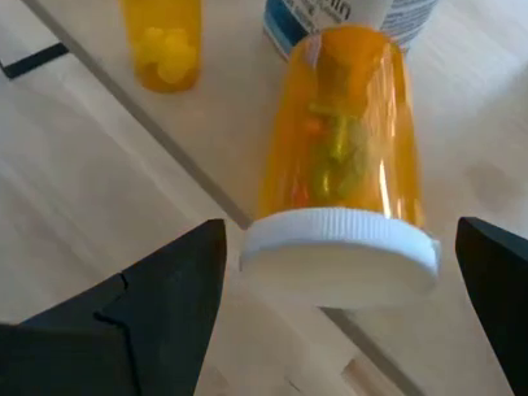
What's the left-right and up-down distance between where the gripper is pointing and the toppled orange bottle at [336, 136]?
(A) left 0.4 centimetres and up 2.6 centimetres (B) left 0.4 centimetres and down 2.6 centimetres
A
